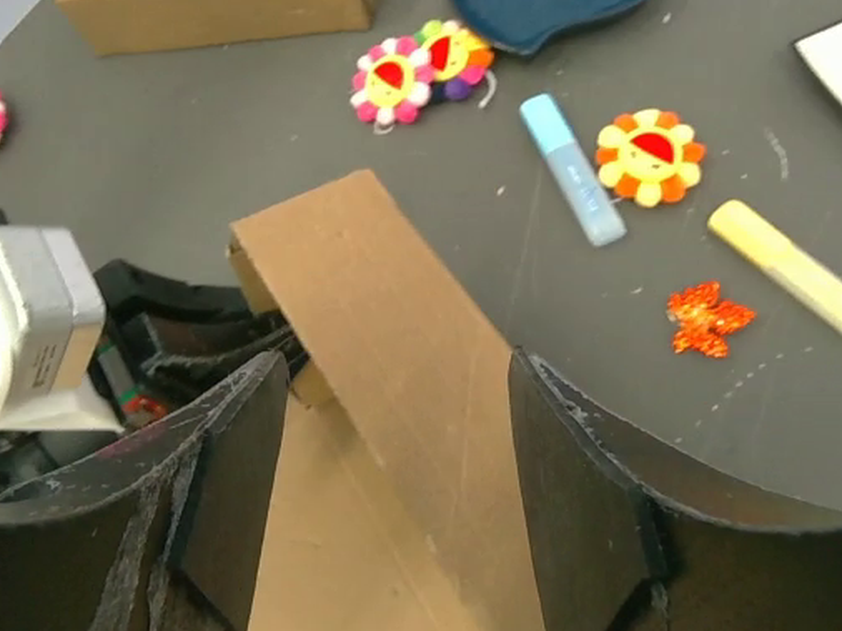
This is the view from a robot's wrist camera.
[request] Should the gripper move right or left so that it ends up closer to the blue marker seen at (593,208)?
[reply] right
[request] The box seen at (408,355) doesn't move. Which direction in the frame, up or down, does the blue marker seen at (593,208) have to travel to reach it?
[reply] down
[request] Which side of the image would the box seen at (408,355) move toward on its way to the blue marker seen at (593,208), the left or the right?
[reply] right
